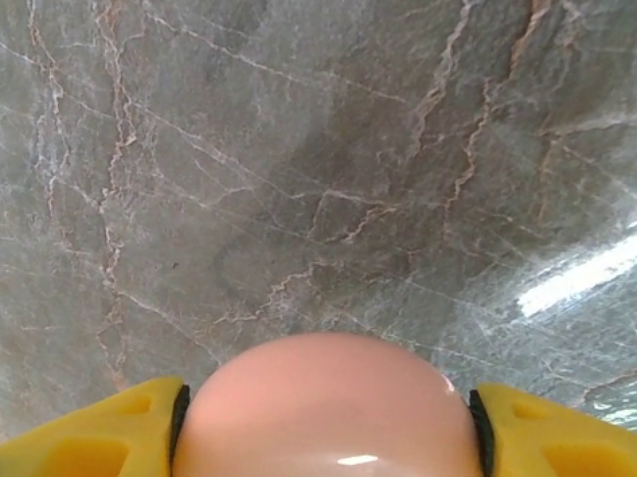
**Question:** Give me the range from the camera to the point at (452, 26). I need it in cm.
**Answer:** 7.7

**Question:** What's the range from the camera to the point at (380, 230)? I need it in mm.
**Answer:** 108

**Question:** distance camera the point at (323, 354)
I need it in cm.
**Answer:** 7.7

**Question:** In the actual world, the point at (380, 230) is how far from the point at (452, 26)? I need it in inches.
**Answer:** 1.7

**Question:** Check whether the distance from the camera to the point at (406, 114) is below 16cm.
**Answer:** yes

